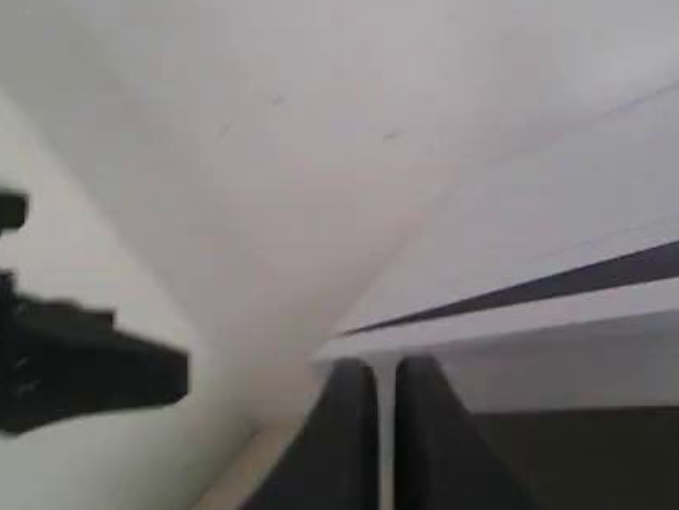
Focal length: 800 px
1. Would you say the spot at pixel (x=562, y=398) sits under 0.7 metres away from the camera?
yes
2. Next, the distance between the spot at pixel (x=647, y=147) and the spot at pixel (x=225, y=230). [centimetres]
Best guess: 59 centimetres.
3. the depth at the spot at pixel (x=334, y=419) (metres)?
It's 0.10 metres away.
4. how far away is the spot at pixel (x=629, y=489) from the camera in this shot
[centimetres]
Somewhere near 47 centimetres.
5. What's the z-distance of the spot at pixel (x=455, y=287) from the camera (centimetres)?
Looks like 53 centimetres.
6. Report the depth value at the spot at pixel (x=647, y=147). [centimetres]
I'd estimate 54 centimetres.
